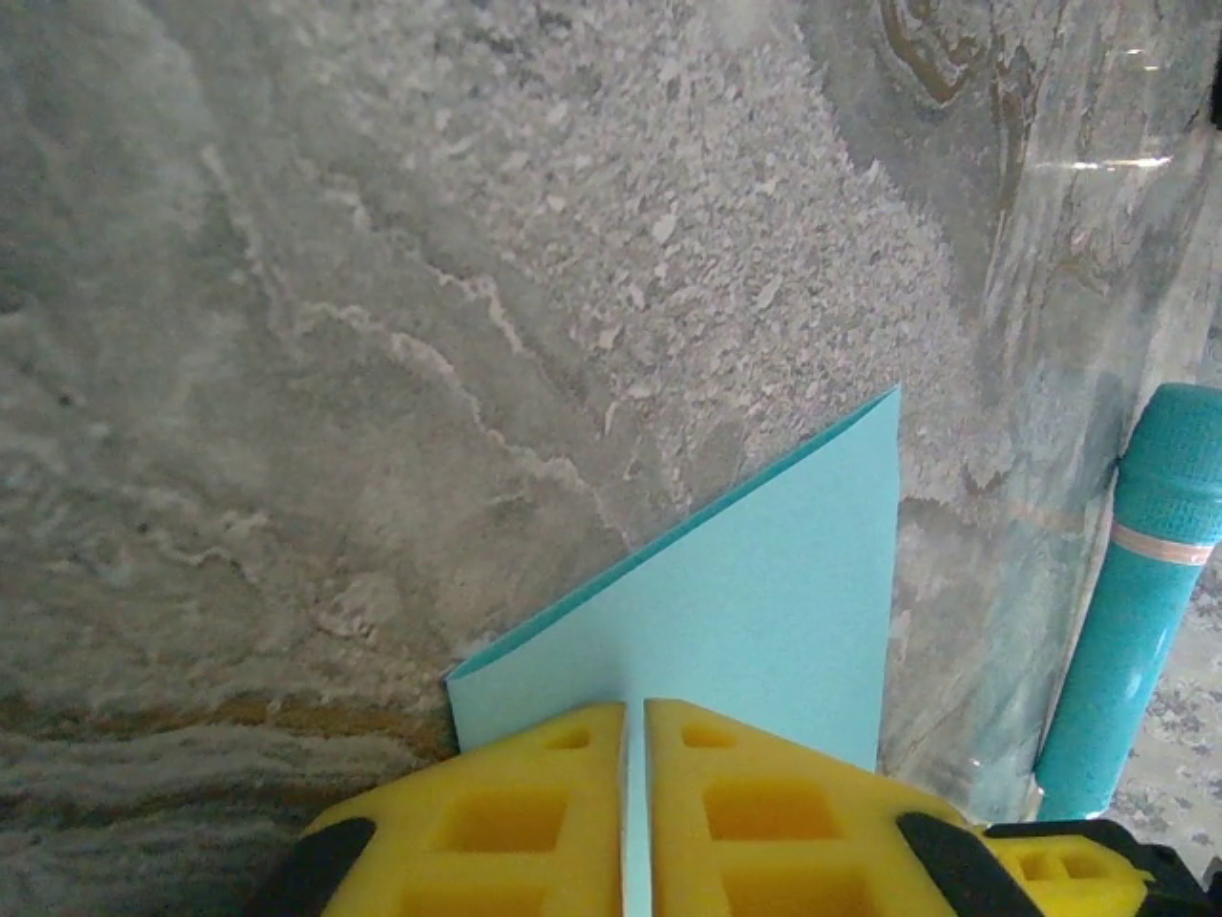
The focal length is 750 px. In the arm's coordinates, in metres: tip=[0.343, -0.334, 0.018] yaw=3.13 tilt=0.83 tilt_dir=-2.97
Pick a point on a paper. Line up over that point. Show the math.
Paper: pixel (764, 595)
Going straight down, the gripper lands at: (610, 728)
Offset right in the image ≈ 0.033 m
Offset up in the image ≈ 0.006 m
Image right, in the arm's axes = (cos(yaw), sin(yaw)) = (cos(3.13), sin(3.13)) = (-1.000, 0.012)
Image up, in the arm's axes = (-sin(yaw), cos(yaw)) = (-0.012, -1.000)
Move = offset right × image right + offset up × image up = 0.033 × (-1.000, 0.012) + 0.006 × (-0.012, -1.000) = (-0.033, -0.006) m
Target = tip + move = (0.343, -0.334) + (-0.033, -0.006) = (0.310, -0.340) m
Length of the move = √((-0.033)² + (-0.006)²) = 0.034 m
Lined up before the move (within 0.02 m)? 0.034 ≥ 0.02, so no
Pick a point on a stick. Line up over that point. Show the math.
Stick: pixel (1137, 595)
Going straight down, the gripper lands at: (610, 728)
Offset right in the image ≈ 0.301 m
Offset up in the image ≈ -0.092 m (measured parallel to the ground, though from here the point appears above the landing spot)
Image right, in the arm's axes = (cos(yaw), sin(yaw)) = (cos(3.13), sin(3.13)) = (-1.000, 0.012)
Image up, in the arm's axes = (-sin(yaw), cos(yaw)) = (-0.012, -1.000)
Move = offset right × image right + offset up × image up = 0.301 × (-1.000, 0.012) + (-0.092) × (-0.012, -1.000) = (-0.300, 0.096) m
Target = tip + move = (0.343, -0.334) + (-0.300, 0.096) = (0.043, -0.238) m
Length of the move = √((-0.300)² + 0.096²) = 0.315 m
Lined up before the move (within 0.02 m)? 0.315 ≥ 0.02, so no
